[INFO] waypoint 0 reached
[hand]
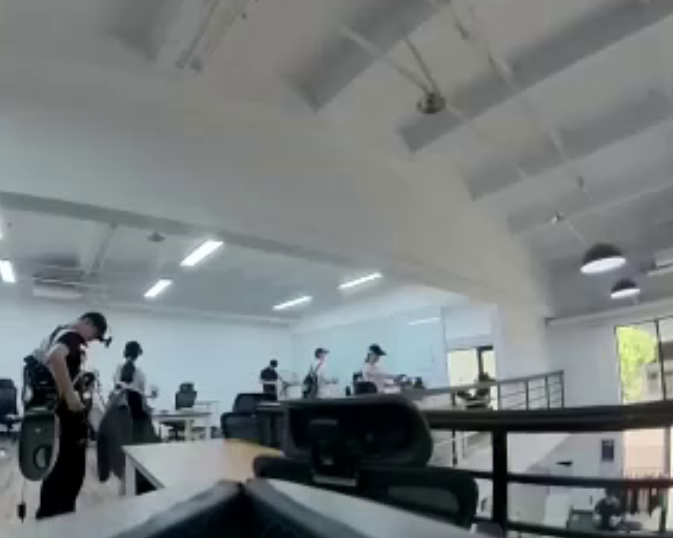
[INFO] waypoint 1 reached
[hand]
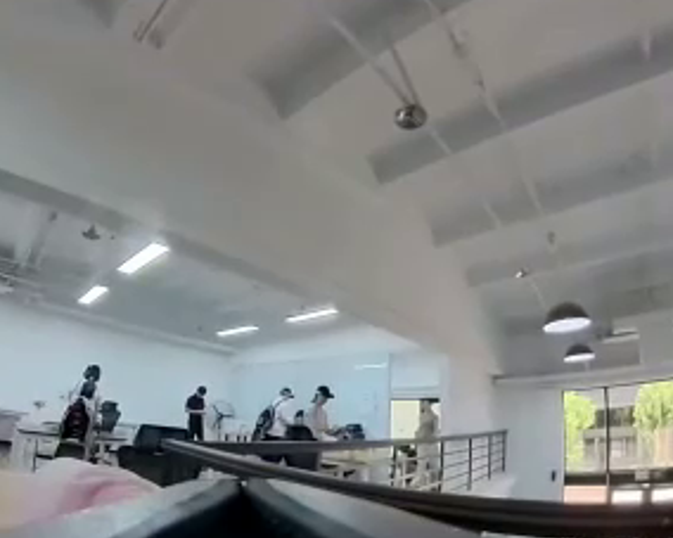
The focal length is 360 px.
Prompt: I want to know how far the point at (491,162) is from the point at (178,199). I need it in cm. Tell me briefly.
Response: Roughly 343 cm.

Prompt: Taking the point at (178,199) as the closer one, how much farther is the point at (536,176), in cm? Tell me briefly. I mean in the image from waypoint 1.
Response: Roughly 214 cm farther from the camera.

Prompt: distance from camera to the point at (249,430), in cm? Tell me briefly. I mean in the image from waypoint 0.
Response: 239 cm or so.

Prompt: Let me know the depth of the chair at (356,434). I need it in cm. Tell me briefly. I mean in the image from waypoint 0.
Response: About 70 cm.

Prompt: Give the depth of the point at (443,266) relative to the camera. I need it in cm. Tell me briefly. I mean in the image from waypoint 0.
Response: About 445 cm from the camera.

